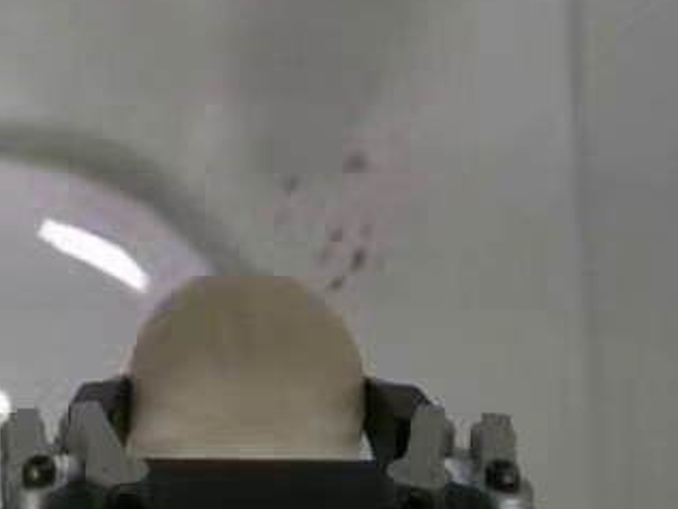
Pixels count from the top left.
distance from camera to pixel x=43, y=475: 15 cm
depth at pixel x=484, y=170: 45 cm
distance between pixel x=484, y=170 and pixel x=574, y=195: 6 cm
pixel x=488, y=403 distance to camera: 45 cm
pixel x=37, y=390 depth (from camera): 35 cm
